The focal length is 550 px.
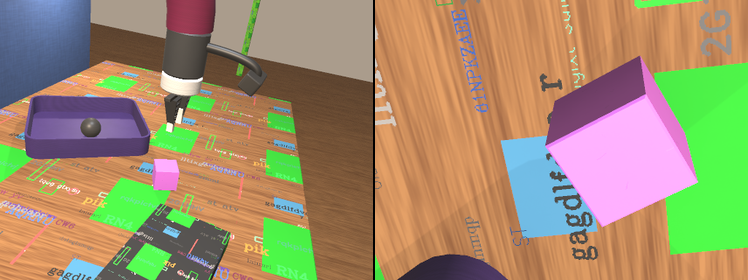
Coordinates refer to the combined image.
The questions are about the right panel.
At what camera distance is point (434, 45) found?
0.228 meters

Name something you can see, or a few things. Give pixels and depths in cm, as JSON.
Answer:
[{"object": "cube", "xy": [620, 143], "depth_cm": 19.7}]

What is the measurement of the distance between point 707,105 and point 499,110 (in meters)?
0.089

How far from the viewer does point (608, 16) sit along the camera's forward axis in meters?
0.217

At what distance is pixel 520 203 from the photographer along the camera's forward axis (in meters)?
0.262

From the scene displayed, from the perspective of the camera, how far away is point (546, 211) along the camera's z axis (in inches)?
10.37

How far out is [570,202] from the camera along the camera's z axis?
26.0 cm

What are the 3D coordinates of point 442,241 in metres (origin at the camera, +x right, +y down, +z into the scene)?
(-0.057, 0.049, 0.276)

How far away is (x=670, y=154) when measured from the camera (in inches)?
7.77

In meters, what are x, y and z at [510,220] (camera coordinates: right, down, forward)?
(-0.024, 0.038, 0.267)

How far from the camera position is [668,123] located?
0.674 feet

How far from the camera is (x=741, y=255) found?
0.268 metres
